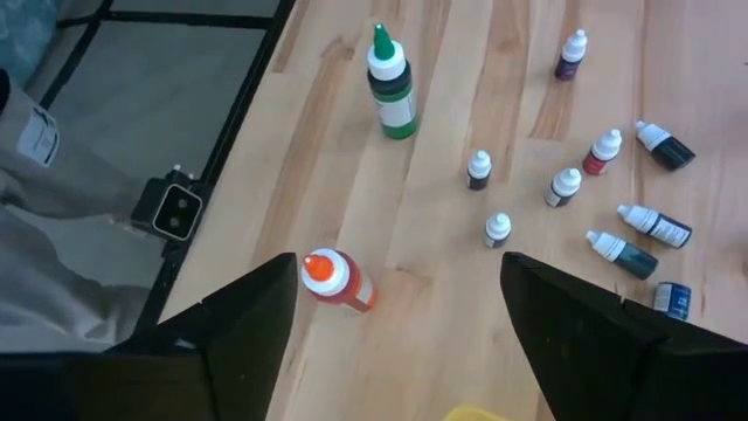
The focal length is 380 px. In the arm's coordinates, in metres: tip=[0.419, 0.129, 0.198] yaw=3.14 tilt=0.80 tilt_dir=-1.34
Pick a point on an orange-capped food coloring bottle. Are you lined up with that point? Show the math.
Orange-capped food coloring bottle: pixel (336, 281)
Going straight down, the gripper lands at: (449, 337)
Error right in the image ≈ -0.058 m
Error up in the image ≈ 0.025 m
Image right, in the arm's axes = (cos(yaw), sin(yaw)) = (cos(3.14), sin(3.14)) = (-1.000, 0.002)
Image up, in the arm's axes = (-sin(yaw), cos(yaw)) = (-0.002, -1.000)
Move = error right × image right + error up × image up = -0.058 × (-1.000, 0.002) + 0.025 × (-0.002, -1.000) = (0.058, -0.025) m
New position = tip + move = (0.419, 0.129) + (0.058, -0.025) = (0.477, 0.104) m
Distance to move = √(0.058² + (-0.025)²) = 0.063 m
Lined up (within 0.02 m)? 0.063 ≥ 0.02, so no
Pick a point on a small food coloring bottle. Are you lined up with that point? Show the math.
Small food coloring bottle: pixel (620, 252)
Going straight down, the gripper lands at: (449, 337)
Error right in the image ≈ 0.128 m
Error up in the image ≈ 0.055 m
Image right, in the arm's axes = (cos(yaw), sin(yaw)) = (cos(3.14), sin(3.14)) = (-1.000, 0.002)
Image up, in the arm's axes = (-sin(yaw), cos(yaw)) = (-0.002, -1.000)
Move = error right × image right + error up × image up = 0.128 × (-1.000, 0.002) + 0.055 × (-0.002, -1.000) = (-0.128, -0.055) m
New position = tip + move = (0.419, 0.129) + (-0.128, -0.055) = (0.291, 0.074) m
Distance to move = √((-0.128)² + (-0.055)²) = 0.139 m
Lined up (within 0.02 m)? 0.139 ≥ 0.02, so no
